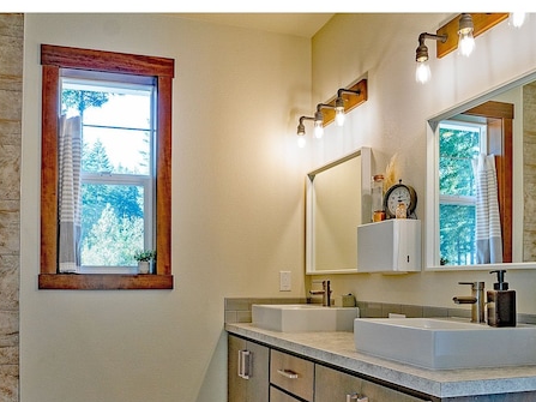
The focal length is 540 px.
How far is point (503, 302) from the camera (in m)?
1.686
